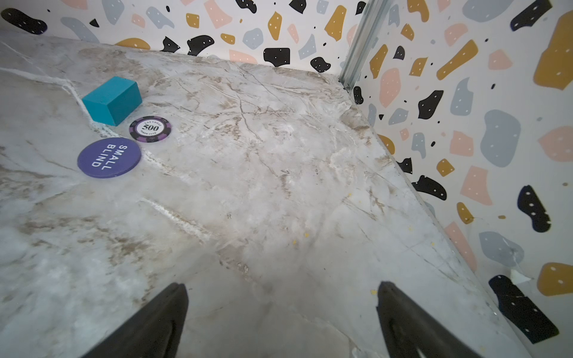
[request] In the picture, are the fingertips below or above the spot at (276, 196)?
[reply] below
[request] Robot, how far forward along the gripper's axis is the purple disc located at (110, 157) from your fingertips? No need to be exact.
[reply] 11 cm
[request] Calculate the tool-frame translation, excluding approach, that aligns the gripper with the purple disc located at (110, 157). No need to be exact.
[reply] left by 16 cm and up by 2 cm
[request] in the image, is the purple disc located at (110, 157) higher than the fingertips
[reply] yes
